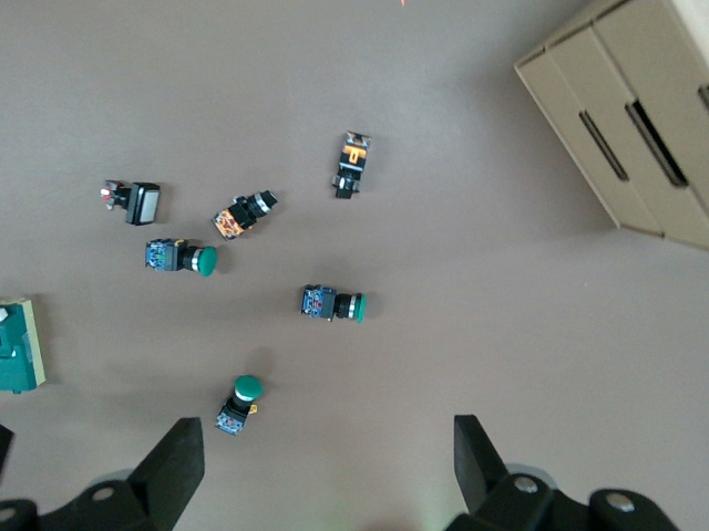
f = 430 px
The point at (x=406, y=256) sits 22 in from the camera.
Looking through the camera, the point at (x=622, y=316) is about 22 in away.
Given the point at (x=298, y=146) and the point at (x=654, y=94), the farther one from the lens is the point at (x=298, y=146).
Seen from the camera, the point at (x=4, y=295) lies at a depth of 22 in.
Seen from the camera, the point at (x=88, y=233) lies at a depth of 21 in.
The z-distance from the camera to the point at (x=187, y=112) is 20 in.
